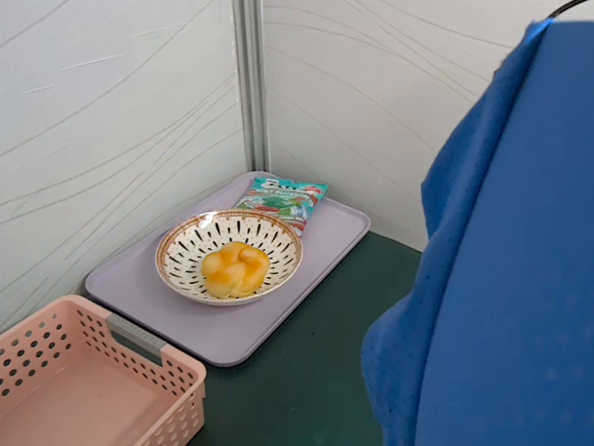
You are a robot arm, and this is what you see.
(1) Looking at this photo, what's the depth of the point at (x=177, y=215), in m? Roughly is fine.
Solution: Approximately 0.88 m.
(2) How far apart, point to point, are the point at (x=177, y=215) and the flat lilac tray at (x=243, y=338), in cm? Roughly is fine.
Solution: Approximately 28 cm.
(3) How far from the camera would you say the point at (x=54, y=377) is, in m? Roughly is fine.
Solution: Approximately 0.63 m.
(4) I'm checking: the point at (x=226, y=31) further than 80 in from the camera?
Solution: No.
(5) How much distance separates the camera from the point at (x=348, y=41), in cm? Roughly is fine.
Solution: Approximately 80 cm.
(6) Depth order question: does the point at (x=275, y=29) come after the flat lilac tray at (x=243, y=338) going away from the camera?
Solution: Yes.
